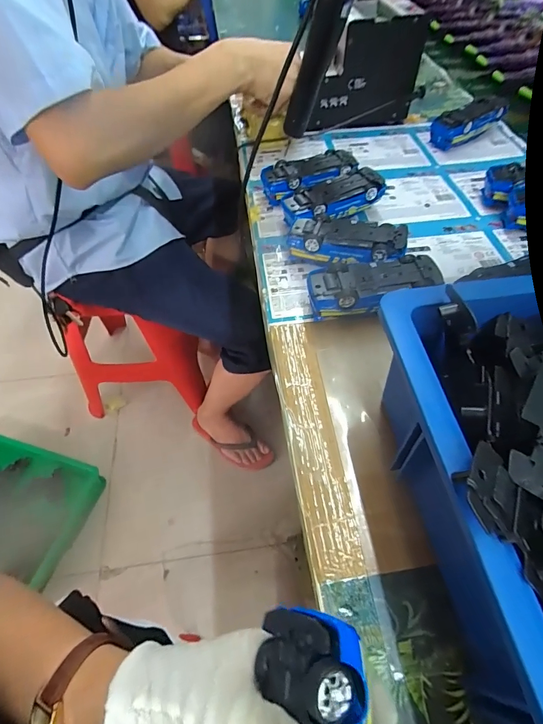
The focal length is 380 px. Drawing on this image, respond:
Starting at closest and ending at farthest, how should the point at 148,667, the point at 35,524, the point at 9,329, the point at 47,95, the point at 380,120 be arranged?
1. the point at 148,667
2. the point at 47,95
3. the point at 380,120
4. the point at 35,524
5. the point at 9,329

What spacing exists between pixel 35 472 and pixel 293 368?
39.61 inches

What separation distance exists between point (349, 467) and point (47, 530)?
1005 millimetres

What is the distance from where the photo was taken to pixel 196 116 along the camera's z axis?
0.482 m

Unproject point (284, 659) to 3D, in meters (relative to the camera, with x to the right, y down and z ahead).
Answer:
(0.006, 0.131, 0.166)

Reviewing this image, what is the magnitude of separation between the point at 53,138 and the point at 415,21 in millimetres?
549

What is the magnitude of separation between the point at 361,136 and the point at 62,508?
112.8 cm

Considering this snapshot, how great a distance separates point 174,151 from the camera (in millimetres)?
1535

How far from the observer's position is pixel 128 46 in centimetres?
73.8

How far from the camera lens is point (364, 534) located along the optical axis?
278 mm

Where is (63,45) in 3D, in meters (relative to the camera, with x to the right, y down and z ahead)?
(-0.214, -0.325, 0.388)

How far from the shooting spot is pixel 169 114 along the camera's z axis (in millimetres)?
470

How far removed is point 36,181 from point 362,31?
53.1 cm

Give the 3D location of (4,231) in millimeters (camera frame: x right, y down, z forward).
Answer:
(-449, -220, 634)

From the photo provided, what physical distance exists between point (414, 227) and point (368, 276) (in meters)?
0.160

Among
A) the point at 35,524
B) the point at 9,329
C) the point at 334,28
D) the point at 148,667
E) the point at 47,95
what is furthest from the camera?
the point at 9,329

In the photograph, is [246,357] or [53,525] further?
[53,525]

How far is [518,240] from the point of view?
0.467 metres

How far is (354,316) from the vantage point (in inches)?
15.83

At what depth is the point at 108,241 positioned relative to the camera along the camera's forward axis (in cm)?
68.3

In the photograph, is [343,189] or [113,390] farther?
[113,390]

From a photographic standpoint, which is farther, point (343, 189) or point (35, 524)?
point (35, 524)

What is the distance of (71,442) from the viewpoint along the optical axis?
1.114m
